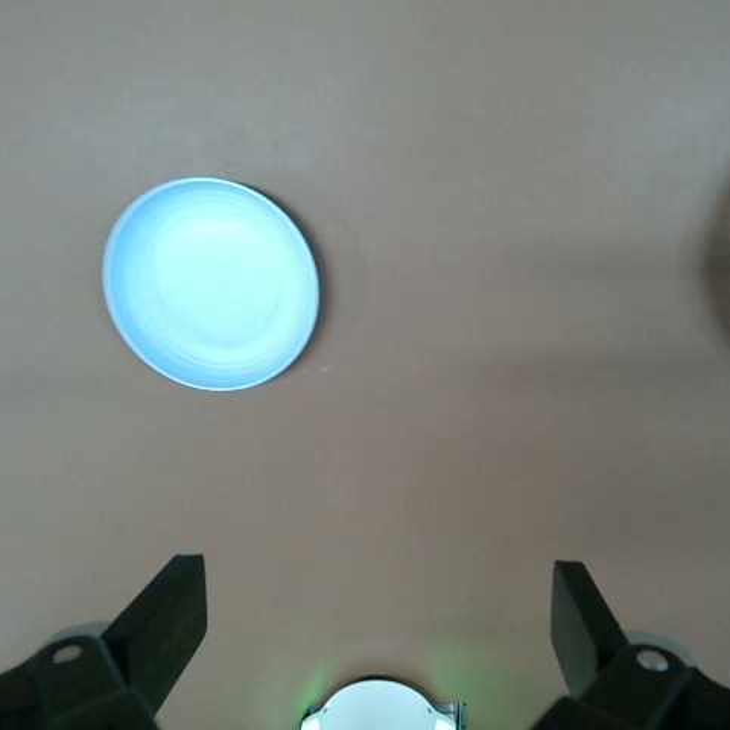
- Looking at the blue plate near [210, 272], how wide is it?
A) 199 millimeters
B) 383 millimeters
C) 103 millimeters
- A
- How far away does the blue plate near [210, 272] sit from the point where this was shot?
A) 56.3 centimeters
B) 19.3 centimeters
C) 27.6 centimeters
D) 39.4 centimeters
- A
